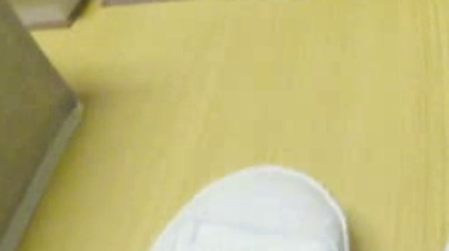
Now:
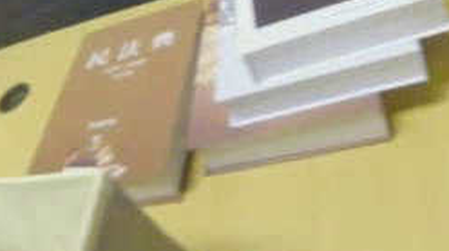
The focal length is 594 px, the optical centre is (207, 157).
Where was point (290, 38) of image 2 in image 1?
out of view
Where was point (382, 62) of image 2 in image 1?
out of view
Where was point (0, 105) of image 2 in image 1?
out of view
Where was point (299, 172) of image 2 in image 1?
[197, 11]
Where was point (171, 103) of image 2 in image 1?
out of view
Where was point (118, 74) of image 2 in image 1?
out of view
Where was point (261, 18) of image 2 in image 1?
out of view
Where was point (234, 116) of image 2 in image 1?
out of view
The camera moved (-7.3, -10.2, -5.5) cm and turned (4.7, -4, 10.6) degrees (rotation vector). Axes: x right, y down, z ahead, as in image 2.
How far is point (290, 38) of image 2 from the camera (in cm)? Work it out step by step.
Match in image 1: out of view, so can't triangulate
Estimated depth ≈ 42.9 cm
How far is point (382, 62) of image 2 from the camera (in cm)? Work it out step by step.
Match in image 1: out of view, so can't triangulate
Estimated depth ≈ 44.2 cm
